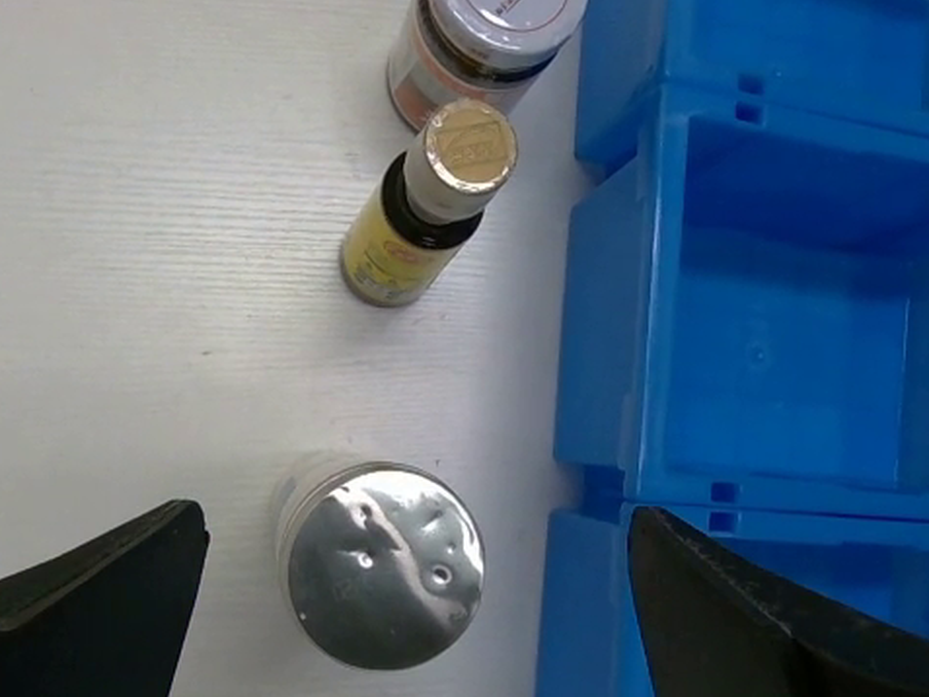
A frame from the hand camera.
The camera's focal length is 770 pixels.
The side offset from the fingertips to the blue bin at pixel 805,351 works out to 0.202 metres to the right.
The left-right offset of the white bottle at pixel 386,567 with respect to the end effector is 0.009 metres to the left.
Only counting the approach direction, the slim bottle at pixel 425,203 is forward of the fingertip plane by 0.117 metres.
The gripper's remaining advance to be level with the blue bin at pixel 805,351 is 0.216 metres.
